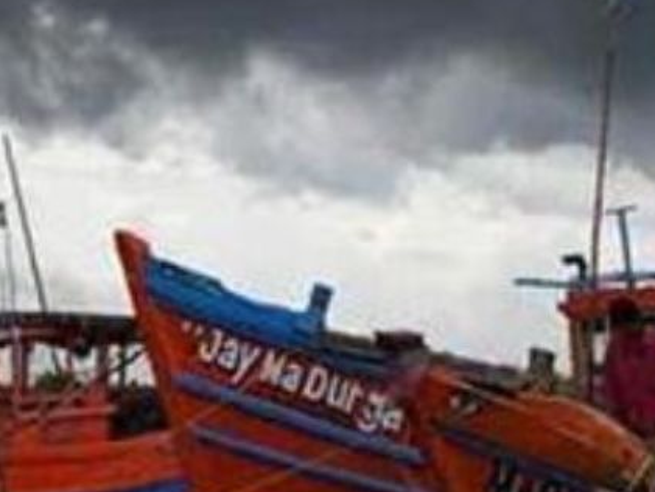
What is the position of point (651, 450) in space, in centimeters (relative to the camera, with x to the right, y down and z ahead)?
(175, 111, 1111)

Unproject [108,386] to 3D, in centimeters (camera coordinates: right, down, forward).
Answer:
(-238, 153, 2189)

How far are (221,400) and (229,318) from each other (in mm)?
532

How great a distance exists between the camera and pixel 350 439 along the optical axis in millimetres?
13032

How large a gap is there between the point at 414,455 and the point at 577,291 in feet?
15.1

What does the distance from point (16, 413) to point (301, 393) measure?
814 centimetres

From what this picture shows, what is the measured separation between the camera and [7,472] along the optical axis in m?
19.1

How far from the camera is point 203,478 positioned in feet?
43.0

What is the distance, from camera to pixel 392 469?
13114mm

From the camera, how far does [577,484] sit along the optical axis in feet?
37.1

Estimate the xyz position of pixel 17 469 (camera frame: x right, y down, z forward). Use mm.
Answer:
(-2958, 2135, 19230)

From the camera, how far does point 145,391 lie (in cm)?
2349

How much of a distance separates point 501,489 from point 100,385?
34.6 feet

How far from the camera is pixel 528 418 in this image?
11.4 m

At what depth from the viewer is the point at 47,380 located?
72.3 ft

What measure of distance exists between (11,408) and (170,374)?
309 inches

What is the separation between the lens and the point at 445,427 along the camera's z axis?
37.8 feet

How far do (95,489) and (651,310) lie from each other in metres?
5.87
